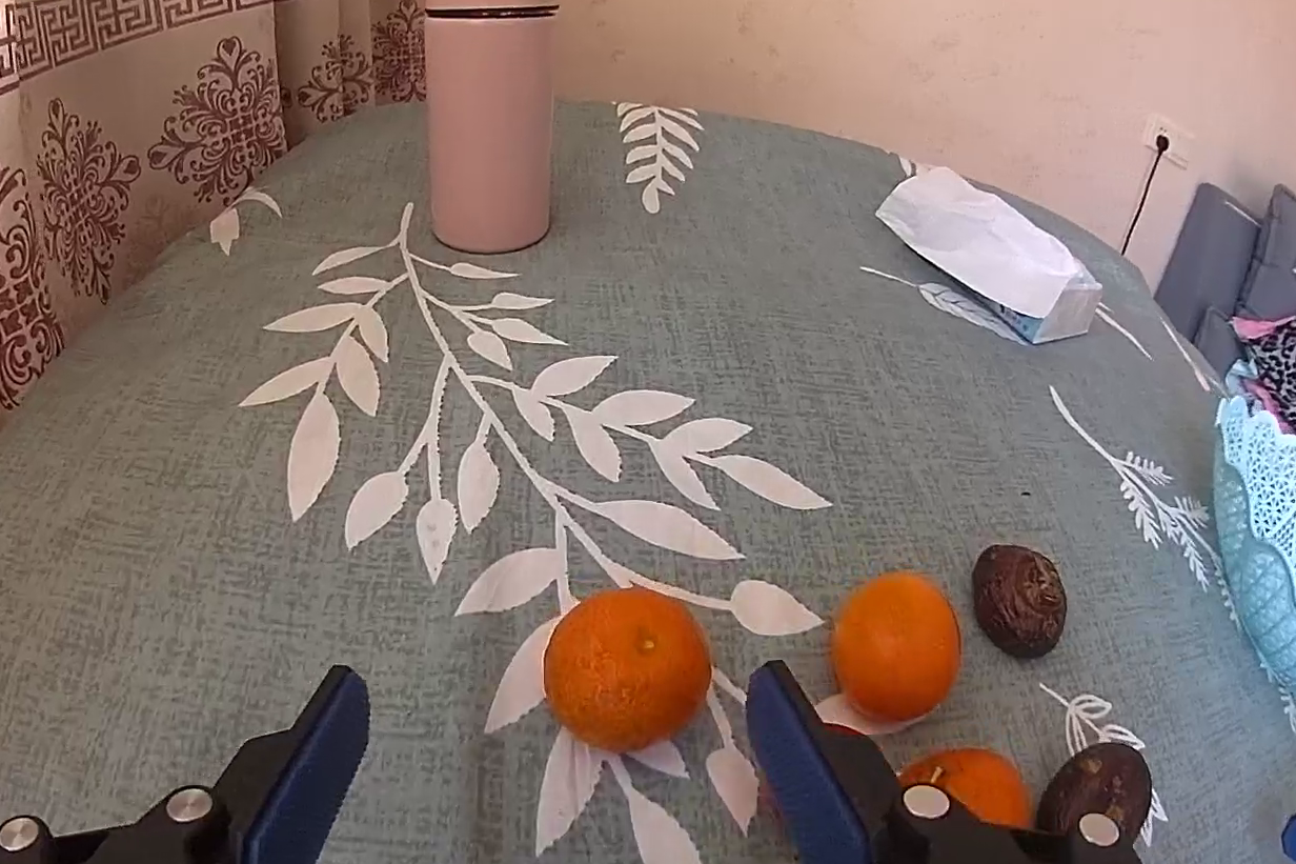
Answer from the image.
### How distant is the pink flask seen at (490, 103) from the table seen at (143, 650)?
Straight-line distance, the table to the pink flask: 26.5 centimeters.

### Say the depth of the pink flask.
Measured from the camera, the pink flask is 26.0 centimeters away.

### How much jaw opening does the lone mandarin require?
A gripper closing on the lone mandarin needs an opening of about 3.9 centimeters.

